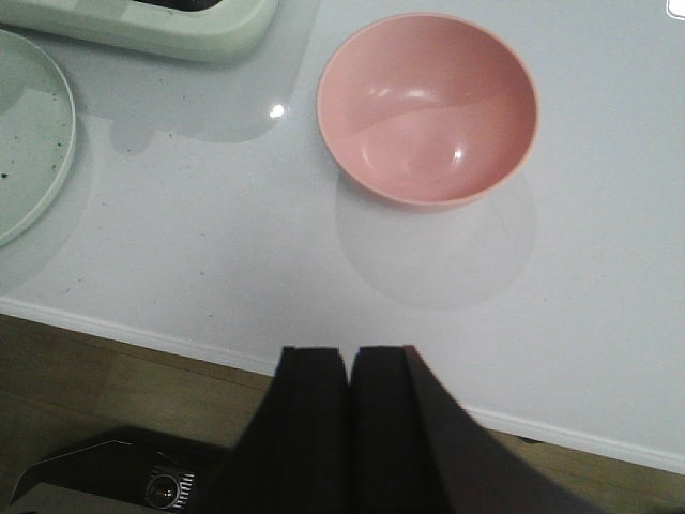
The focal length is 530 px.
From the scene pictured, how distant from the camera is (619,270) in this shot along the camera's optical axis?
35.0 cm

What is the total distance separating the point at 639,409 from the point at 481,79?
0.230m

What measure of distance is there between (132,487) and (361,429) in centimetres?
99.1

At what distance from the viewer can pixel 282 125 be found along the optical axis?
384 millimetres

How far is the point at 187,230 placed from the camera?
35.8 cm

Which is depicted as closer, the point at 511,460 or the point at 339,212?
the point at 511,460

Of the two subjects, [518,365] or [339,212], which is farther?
[339,212]

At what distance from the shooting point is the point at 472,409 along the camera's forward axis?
32.1 centimetres

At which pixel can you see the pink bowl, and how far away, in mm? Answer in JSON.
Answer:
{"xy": [428, 102], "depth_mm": 370}

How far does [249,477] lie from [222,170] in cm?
31.9

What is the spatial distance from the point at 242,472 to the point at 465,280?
29.1cm

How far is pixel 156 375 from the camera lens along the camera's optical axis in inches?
44.25

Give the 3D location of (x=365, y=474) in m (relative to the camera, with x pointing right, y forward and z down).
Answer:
(0.004, 0.076, 0.033)

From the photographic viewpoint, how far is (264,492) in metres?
0.070

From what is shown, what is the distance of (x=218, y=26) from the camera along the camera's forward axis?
33.9 cm

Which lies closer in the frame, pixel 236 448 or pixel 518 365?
pixel 236 448

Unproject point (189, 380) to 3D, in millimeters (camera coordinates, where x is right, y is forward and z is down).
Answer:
(-316, 1120, 288)

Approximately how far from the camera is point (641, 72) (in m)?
0.400
